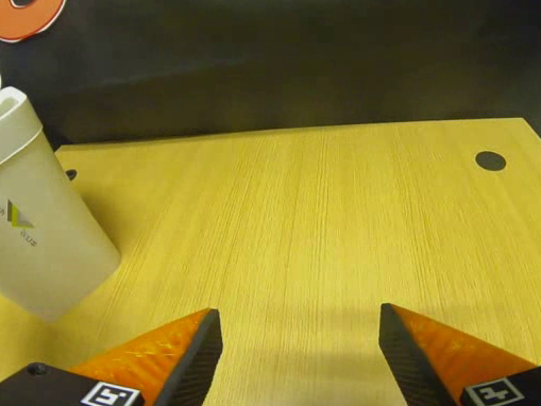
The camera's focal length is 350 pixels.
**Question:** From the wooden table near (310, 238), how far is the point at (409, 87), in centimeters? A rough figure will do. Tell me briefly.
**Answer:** It comes to 33 centimetres.

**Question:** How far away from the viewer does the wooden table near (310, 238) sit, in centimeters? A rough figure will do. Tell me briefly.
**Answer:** 44 centimetres.

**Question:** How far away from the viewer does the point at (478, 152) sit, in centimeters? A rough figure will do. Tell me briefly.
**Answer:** The camera is 49 centimetres from the point at (478, 152).

